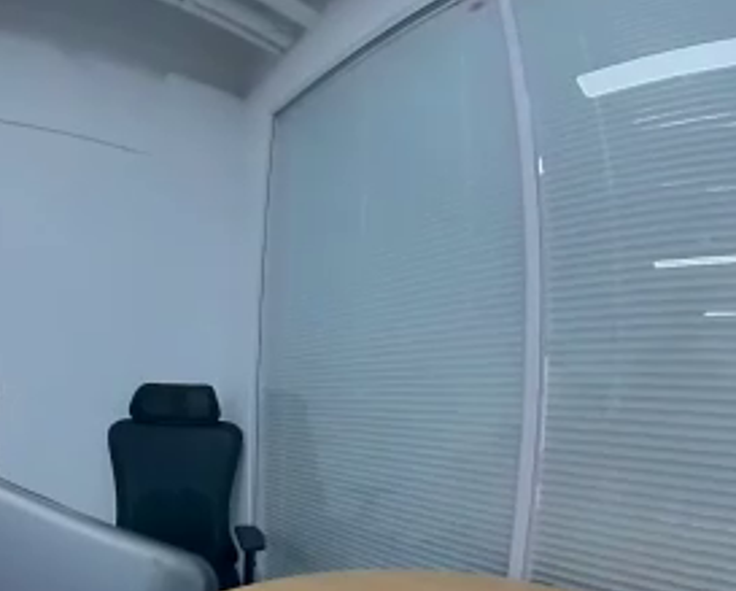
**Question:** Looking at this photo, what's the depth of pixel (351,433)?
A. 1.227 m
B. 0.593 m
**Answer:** A.

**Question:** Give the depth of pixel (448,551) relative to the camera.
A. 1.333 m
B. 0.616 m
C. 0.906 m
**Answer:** C.

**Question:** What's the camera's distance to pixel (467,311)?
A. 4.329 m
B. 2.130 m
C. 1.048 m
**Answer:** C.

